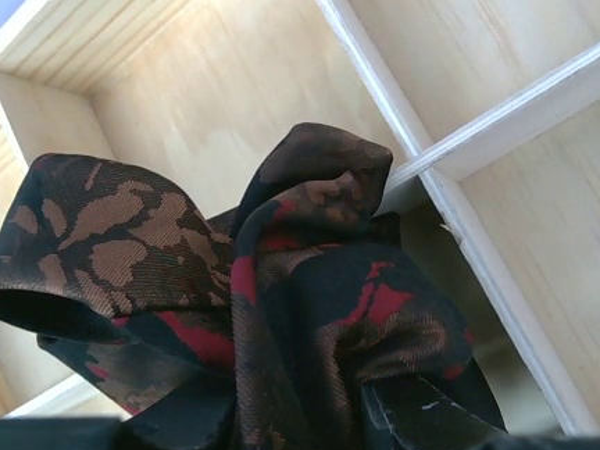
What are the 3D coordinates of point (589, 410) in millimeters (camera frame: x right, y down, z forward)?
(83, 53, 150)

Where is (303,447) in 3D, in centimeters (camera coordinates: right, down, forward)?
(0.1, 3.4, 8.0)

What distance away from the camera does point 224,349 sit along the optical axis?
0.092 metres

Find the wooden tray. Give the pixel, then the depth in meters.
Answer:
(522, 103), 0.135 meters

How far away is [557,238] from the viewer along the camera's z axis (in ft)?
0.510

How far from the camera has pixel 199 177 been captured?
202 mm

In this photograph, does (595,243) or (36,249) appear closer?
(36,249)

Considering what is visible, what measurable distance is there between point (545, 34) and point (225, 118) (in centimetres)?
10.6

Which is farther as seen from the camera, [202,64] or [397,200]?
[202,64]

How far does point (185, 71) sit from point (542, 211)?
13.4cm

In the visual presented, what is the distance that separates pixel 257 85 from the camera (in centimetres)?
19.3

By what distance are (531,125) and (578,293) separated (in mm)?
50

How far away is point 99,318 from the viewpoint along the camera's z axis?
0.325 ft

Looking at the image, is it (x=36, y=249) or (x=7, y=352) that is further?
(x=7, y=352)

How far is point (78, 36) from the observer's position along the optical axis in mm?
197

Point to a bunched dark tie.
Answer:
(259, 297)

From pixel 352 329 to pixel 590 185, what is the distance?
100 mm

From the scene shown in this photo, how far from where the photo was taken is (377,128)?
0.176 m

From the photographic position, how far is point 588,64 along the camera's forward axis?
130 millimetres
